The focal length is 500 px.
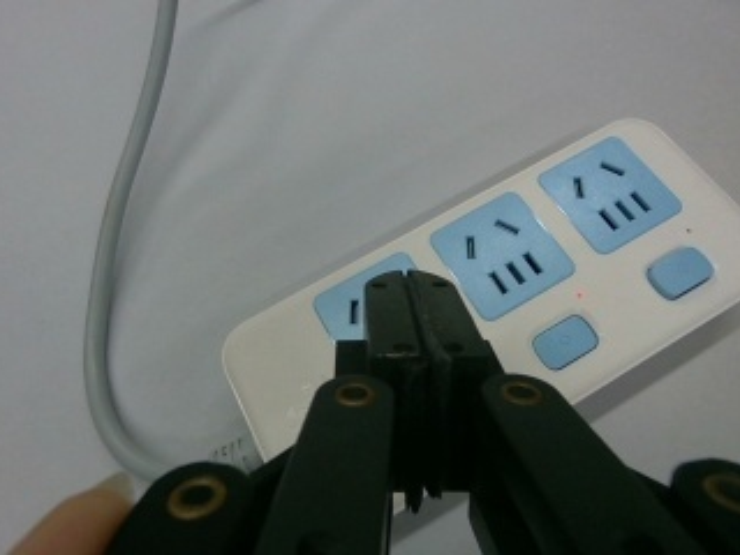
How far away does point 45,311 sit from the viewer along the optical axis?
19.4cm

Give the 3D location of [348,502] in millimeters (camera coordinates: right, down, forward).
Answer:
(-2, 24, 52)

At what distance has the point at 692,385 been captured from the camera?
0.167 metres

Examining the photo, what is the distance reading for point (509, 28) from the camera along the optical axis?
23.1 cm

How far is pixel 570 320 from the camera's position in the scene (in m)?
0.150

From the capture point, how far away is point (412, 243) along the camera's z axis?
16.3 cm

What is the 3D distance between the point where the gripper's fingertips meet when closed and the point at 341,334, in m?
0.044

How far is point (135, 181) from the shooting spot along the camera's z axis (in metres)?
0.214

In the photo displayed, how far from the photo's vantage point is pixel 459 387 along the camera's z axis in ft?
0.249

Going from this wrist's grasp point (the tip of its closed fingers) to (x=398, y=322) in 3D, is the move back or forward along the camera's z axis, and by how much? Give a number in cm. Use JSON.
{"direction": "back", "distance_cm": 2.7}

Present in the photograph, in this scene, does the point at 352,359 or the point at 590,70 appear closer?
the point at 352,359

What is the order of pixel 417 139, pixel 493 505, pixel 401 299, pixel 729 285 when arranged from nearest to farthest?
pixel 493 505 < pixel 401 299 < pixel 729 285 < pixel 417 139

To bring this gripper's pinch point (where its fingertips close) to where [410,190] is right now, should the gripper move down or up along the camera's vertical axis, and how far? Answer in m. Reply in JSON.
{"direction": "up", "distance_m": 0.042}

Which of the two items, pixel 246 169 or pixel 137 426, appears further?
pixel 246 169

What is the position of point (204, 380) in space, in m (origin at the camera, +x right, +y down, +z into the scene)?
(-0.059, 0.037, 0.180)

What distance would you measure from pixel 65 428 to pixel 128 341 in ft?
0.119

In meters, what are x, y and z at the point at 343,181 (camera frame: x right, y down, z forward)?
(-0.011, -0.039, 0.206)

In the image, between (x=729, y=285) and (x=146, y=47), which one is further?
(x=146, y=47)

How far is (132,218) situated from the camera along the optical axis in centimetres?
20.7

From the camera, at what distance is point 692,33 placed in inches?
8.79

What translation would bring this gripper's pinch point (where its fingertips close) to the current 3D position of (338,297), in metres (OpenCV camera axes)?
(-0.018, -0.001, 0.044)

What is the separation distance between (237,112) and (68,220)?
0.085 meters

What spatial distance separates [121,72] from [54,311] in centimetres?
12.0

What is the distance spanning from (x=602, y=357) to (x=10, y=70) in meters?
0.292

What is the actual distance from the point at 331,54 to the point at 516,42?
0.278 feet

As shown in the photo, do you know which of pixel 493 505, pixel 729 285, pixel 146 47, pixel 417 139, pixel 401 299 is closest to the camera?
pixel 493 505

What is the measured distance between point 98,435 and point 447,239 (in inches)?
5.47
